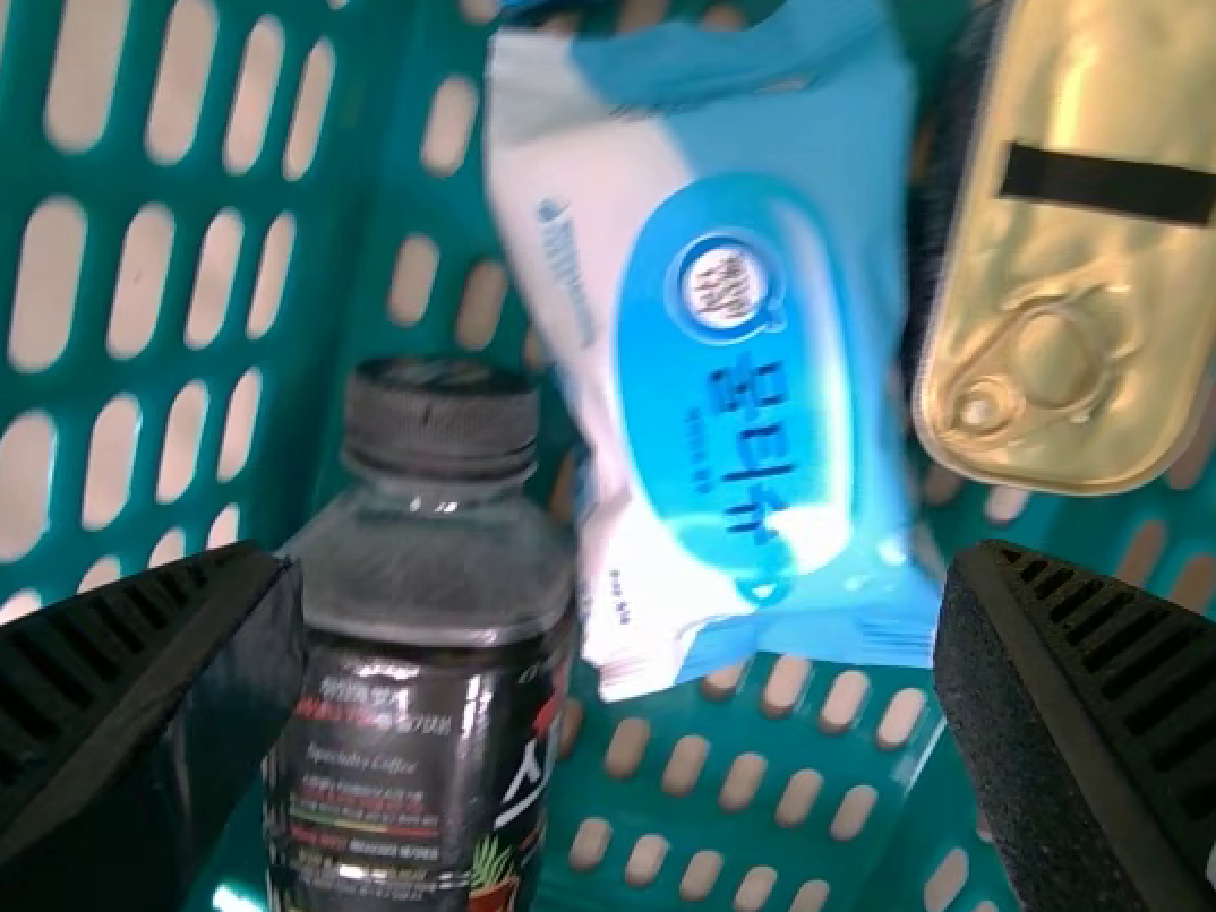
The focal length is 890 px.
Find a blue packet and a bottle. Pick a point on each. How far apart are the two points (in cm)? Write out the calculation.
Blue packet: pixel (694, 184), depth: about 16.1 cm
Bottle: pixel (406, 772), depth: about 18.1 cm
Gap in the image plane: about 12.8 cm
Depth gap = 18.1 - 16.1 = 2.0 cm
Straight-line distance = sqrt(gap in the image plane^2 + depth gap^2) = sqrt(12.8^2 + 2.0^2) = 13.0 cm
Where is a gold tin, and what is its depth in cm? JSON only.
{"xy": [1151, 84], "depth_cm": 15.7}
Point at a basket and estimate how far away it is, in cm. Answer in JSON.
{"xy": [220, 207], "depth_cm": 16.0}
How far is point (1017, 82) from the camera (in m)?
0.157
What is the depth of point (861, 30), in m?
0.169
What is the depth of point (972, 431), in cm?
17.7
